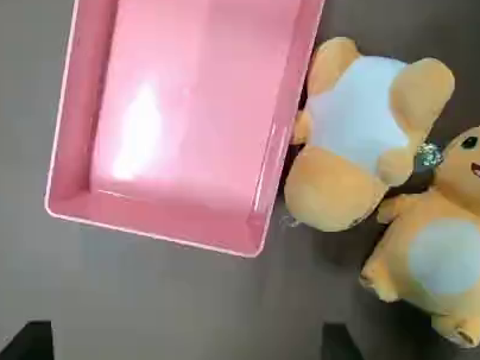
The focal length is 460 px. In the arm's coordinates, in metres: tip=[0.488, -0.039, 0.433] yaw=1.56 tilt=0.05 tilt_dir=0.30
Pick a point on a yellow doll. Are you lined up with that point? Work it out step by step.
Yellow doll: pixel (452, 252)
Spot straight below the gripper: (208, 162)
Gap right in the picture ≈ 0.264 m
Gap up in the picture ≈ -0.088 m
Picture right, in the arm's axes = (cos(yaw), sin(yaw)) = (cos(1.56), sin(1.56)) = (0.011, 1.000)
Picture up, in the arm's axes = (-sin(yaw), cos(yaw)) = (-1.000, 0.011)
Move = gap right × picture right + gap up × picture up = 0.264 × (0.011, 1.000) + (-0.088) × (-1.000, 0.011) = (0.091, 0.263) m
New position = tip + move = (0.488, -0.039) + (0.091, 0.263) = (0.579, 0.224) m
Length of the move = √(0.091² + 0.263²) = 0.278 m
Lined up (within 0.02 m)? 0.278 ≥ 0.02, so no
